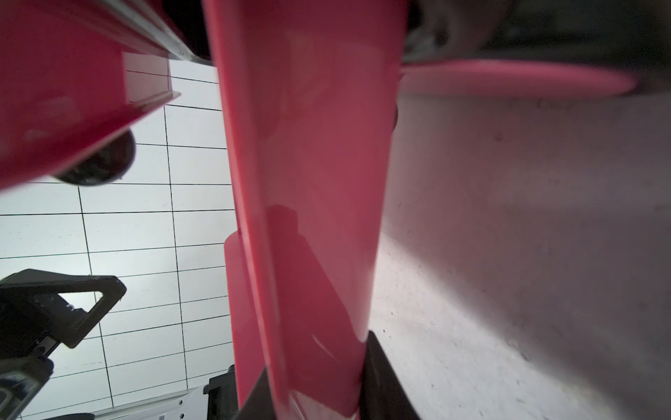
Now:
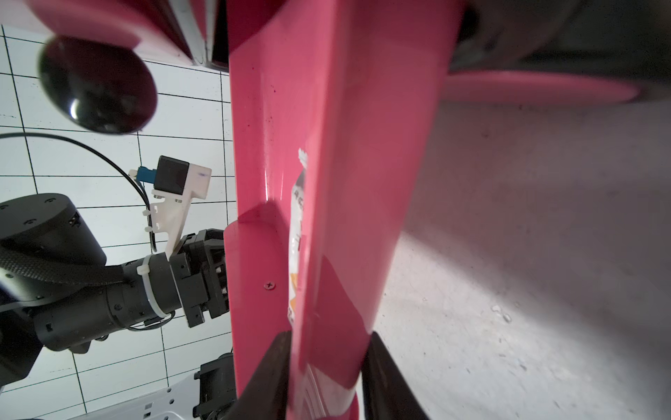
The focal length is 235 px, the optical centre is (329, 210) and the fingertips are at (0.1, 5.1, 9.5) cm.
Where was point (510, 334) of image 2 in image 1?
[529, 375]
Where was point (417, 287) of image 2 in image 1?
[425, 309]
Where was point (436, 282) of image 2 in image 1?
[445, 305]
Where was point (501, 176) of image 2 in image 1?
[514, 186]
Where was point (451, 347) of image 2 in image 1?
[461, 382]
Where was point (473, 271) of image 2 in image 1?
[485, 296]
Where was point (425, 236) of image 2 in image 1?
[433, 252]
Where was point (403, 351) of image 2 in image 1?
[410, 380]
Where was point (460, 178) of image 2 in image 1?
[468, 188]
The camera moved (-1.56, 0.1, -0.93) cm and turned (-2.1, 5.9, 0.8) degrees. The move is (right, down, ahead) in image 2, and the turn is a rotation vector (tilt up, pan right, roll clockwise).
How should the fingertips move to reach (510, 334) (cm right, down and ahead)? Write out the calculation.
Same point in image 1: (529, 375)
Lens distortion: small
Corrected for the turn = (529, 375) rotated by (2.1, -5.9, -0.8) degrees = (489, 348)
Parallax in x = 489 - 510 = -21 px
Pixels from centre = 489 - 329 = 160 px
Depth = (focal length · move right - pixels from centre · move ahead) / parallax = (235 · (-1.56) - 160 · (-0.93)) / (-21) = (-366.6 - (-148.8)) / (-21) = -217.8 / (-21) = 10.4 cm
Right of the camera ≈ 8.0 cm
Down from the camera ≈ 5.1 cm
Offset = (right, down, depth) - fingertips = (8.0, 5.1, 10.4) - (0.1, 5.1, 9.5) = (7.9, 0.0, 0.9) cm
Between the fingers? no
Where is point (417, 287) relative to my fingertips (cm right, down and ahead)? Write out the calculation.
Same point in image 1: (425, 309)
Lens distortion: small
Corrected for the turn = (425, 309) rotated by (2.1, -5.9, -0.8) degrees = (398, 295)
Parallax in x = 398 - 417 = -19 px
Pixels from centre = 398 - 329 = 69 px
Depth = (focal length · move right - pixels from centre · move ahead) / parallax = (235 · (-1.56) - 69 · (-0.93)) / (-19) = (-366.6 - (-64.17)) / (-19) = -302.43 / (-19) = 15.9 cm
Right of the camera ≈ 6.0 cm
Down from the camera ≈ 4.8 cm
Offset = (right, down, depth) - fingertips = (6.0, 4.8, 15.9) - (0.1, 5.1, 9.5) = (5.9, -0.3, 6.4) cm
Between the fingers? no
